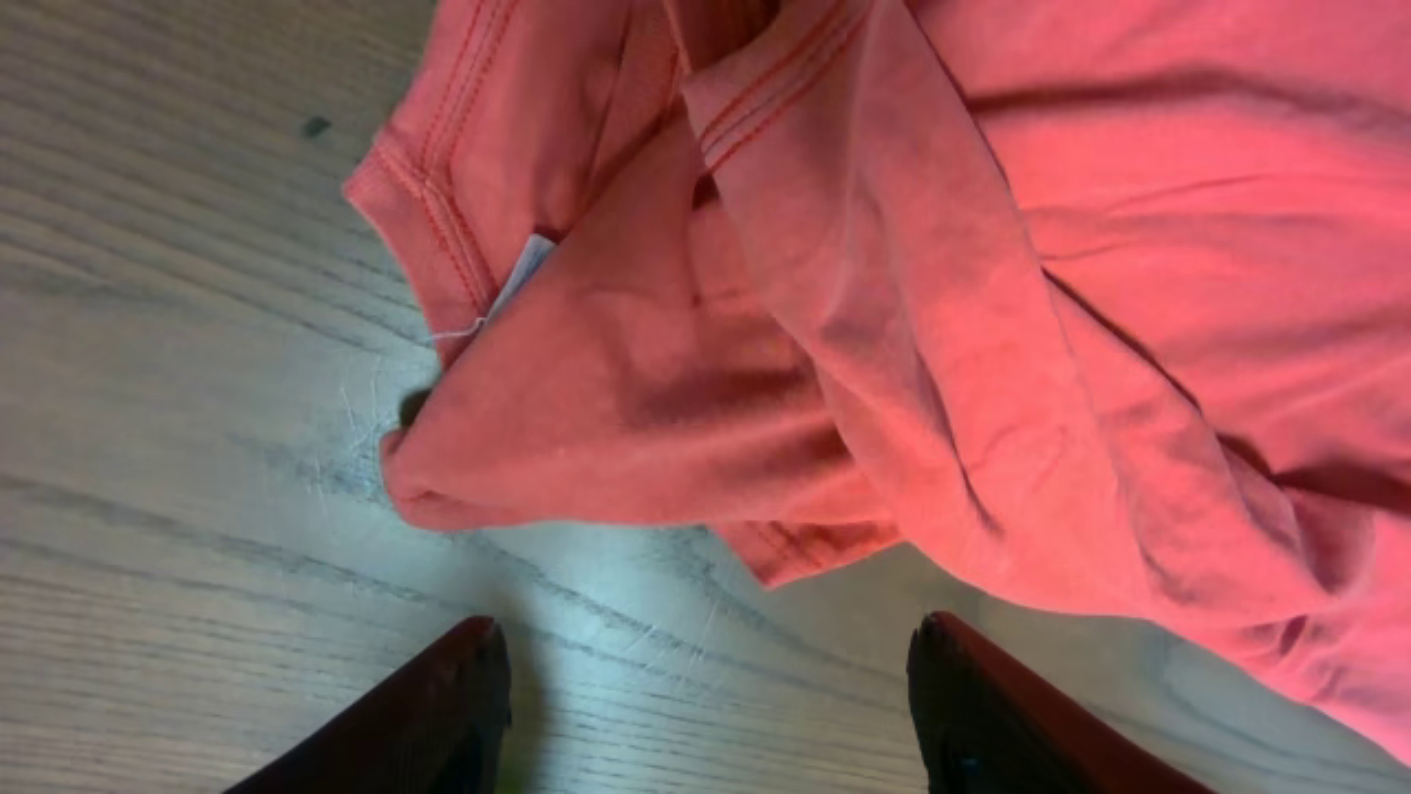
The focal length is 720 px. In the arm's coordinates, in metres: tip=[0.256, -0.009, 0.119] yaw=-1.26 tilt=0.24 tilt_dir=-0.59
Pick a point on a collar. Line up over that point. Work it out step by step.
Collar: pixel (442, 221)
Going straight down, the gripper lands at: (628, 378)
Gap right in the image ≈ -0.049 m
Gap up in the image ≈ 0.046 m
Image right, in the arm's axes = (cos(yaw), sin(yaw)) = (cos(-1.26), sin(-1.26)) = (0.306, -0.952)
Image up, in the arm's axes = (-sin(yaw), cos(yaw)) = (0.952, 0.306)
Move = gap right × image right + gap up × image up = -0.049 × (0.306, -0.952) + 0.046 × (0.952, 0.306) = (0.029, 0.061) m
Target = tip + move = (0.256, -0.009) + (0.029, 0.061) = (0.285, 0.052) m
Length of the move = √(0.029² + 0.061²) = 0.068 m
Already lined up (within 0.02 m)? 0.068 ≥ 0.02, so no
